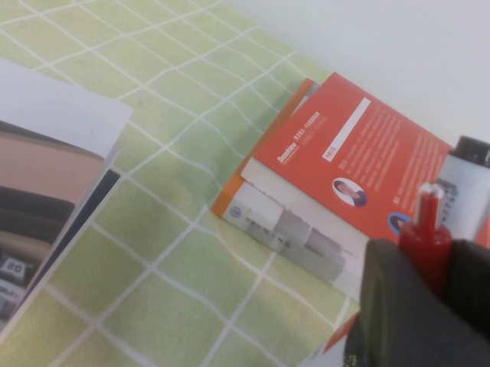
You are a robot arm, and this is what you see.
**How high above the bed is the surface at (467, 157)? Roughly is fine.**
137 millimetres

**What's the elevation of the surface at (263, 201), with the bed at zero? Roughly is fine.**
17 millimetres

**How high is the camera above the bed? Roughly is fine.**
190 millimetres

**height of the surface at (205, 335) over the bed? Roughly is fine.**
0 millimetres

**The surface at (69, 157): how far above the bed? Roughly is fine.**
31 millimetres

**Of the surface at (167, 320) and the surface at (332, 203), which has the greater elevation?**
the surface at (332, 203)

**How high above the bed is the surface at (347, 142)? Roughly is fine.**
34 millimetres

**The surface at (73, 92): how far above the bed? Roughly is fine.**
32 millimetres

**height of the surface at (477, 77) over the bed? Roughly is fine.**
70 millimetres

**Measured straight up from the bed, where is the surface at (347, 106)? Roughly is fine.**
34 millimetres

